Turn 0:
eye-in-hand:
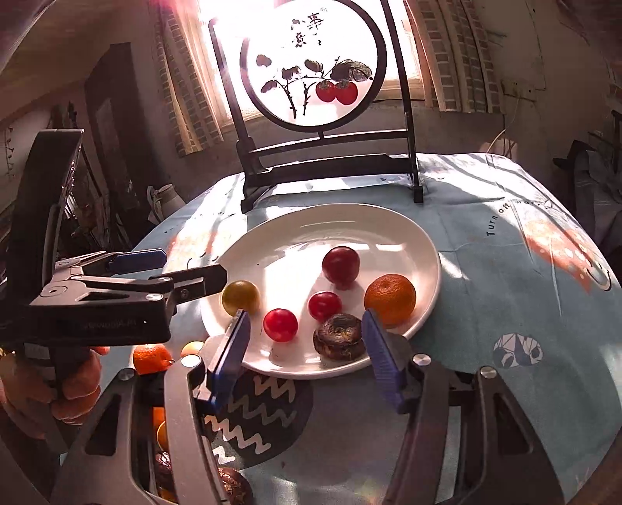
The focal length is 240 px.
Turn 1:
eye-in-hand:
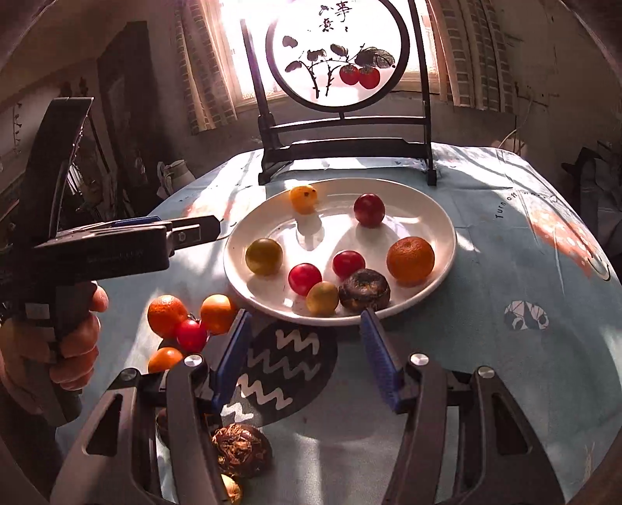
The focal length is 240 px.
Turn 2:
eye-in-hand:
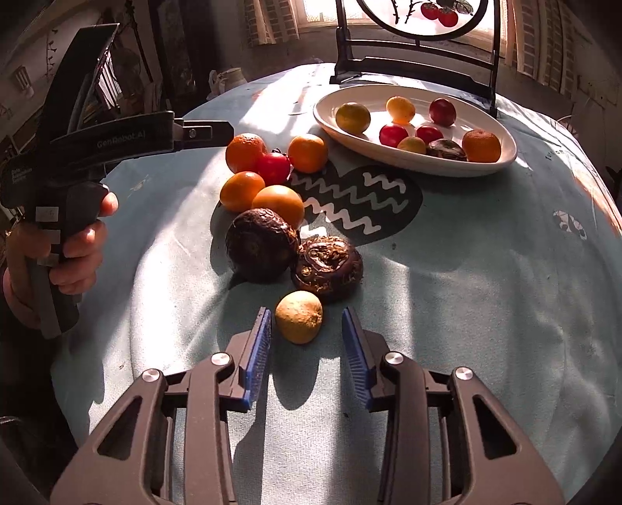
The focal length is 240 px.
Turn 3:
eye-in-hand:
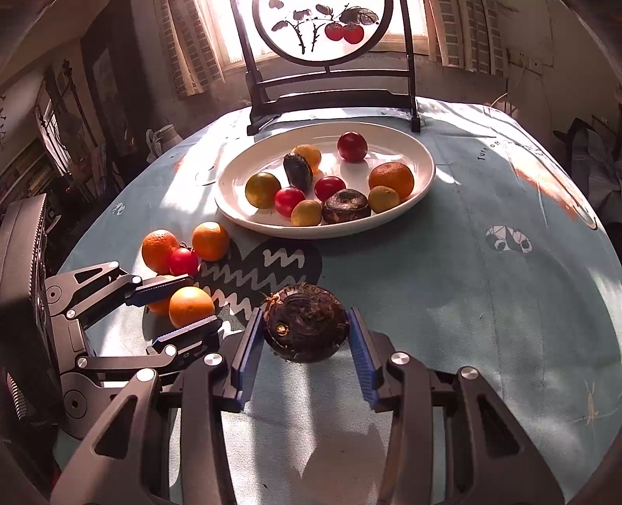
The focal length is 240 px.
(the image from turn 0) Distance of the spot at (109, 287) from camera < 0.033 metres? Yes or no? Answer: No.
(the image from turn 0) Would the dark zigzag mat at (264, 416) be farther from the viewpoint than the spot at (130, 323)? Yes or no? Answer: Yes.
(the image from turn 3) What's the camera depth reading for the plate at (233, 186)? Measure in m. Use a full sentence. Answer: Seen from the camera, the plate at (233, 186) lies at a depth of 0.285 metres.
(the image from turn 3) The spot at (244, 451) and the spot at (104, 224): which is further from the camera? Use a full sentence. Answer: Between the spot at (244, 451) and the spot at (104, 224), the one lying at greater depth is the spot at (104, 224).
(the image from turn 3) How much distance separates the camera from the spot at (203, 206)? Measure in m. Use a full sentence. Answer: The range from the camera to the spot at (203, 206) is 0.305 metres.
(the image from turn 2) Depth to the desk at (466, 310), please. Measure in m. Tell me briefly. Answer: The desk at (466, 310) is at a depth of 0.121 metres.
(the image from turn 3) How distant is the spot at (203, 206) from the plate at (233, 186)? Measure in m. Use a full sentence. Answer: The direct distance between the plate at (233, 186) and the spot at (203, 206) works out to 0.058 metres.
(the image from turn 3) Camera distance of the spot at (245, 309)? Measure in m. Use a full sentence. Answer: The distance between the lens and the spot at (245, 309) is 0.187 metres.
